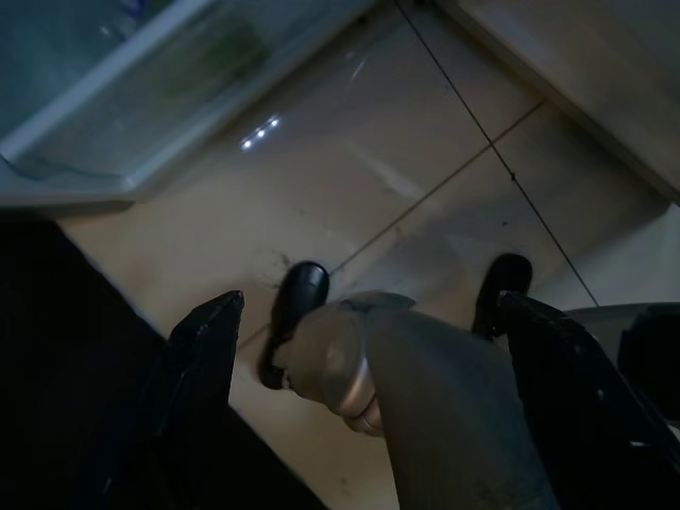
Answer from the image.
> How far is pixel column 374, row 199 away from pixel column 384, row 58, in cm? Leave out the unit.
19.4
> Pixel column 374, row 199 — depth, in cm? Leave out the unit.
62.2
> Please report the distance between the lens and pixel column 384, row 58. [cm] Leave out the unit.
58.8
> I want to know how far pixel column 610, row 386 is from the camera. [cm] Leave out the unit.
7.2
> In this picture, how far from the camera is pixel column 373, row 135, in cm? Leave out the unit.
60.6
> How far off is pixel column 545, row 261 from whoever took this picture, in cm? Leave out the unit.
66.5
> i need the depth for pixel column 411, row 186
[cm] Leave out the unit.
62.5
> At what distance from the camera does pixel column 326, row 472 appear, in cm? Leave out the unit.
65.7
